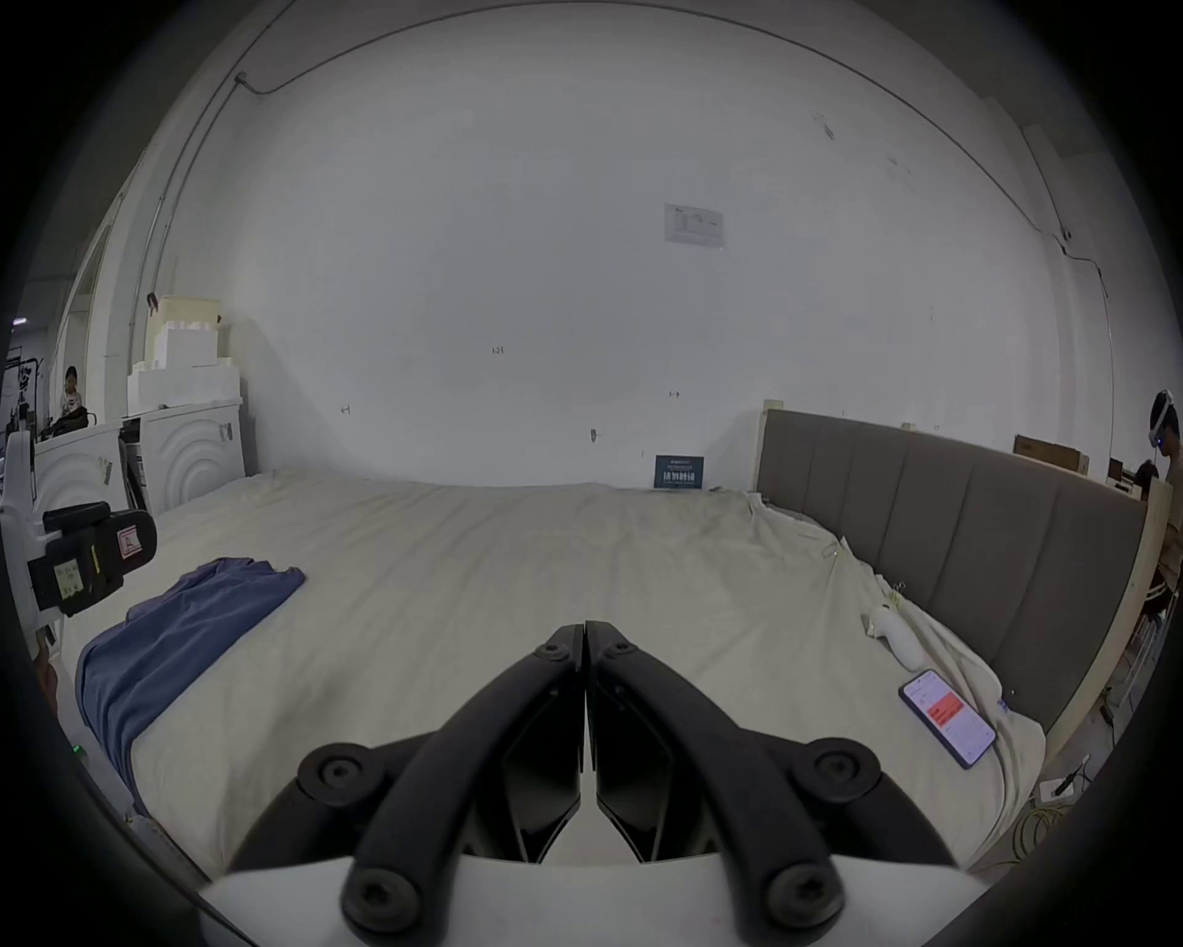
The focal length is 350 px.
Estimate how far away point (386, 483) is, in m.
1.092
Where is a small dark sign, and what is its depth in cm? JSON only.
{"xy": [671, 471], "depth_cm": 121.8}
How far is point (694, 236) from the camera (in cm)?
102.3
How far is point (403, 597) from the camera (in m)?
0.481
